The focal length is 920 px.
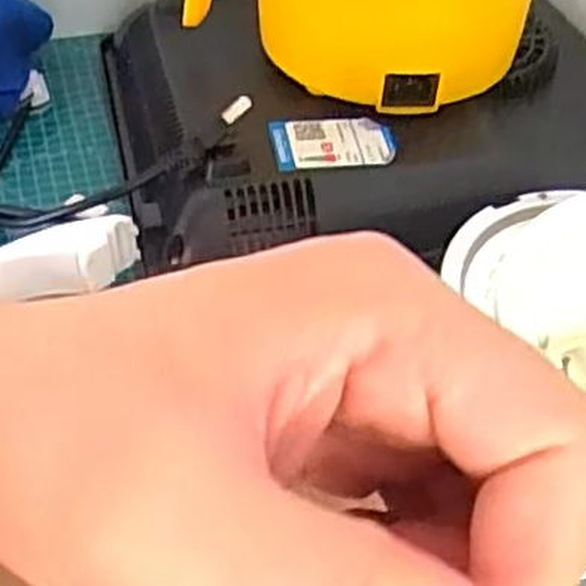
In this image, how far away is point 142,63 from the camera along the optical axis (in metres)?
0.612

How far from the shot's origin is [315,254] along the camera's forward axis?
0.523 ft

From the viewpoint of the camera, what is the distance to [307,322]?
5.92 inches

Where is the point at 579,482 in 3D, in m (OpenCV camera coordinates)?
(0.043, 0.028, 0.144)

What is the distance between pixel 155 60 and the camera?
1.986 feet

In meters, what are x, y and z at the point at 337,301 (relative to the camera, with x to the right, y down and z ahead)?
(0.007, 0.001, 0.151)

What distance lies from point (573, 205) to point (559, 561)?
1.129 ft

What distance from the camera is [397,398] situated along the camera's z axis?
0.499ft

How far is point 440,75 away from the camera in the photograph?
49.8 centimetres

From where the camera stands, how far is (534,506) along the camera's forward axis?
144mm

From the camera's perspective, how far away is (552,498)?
0.144m

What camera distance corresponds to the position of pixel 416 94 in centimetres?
50.6

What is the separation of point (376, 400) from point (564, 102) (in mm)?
459

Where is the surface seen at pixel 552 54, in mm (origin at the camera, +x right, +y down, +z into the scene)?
(169, -156, 597)
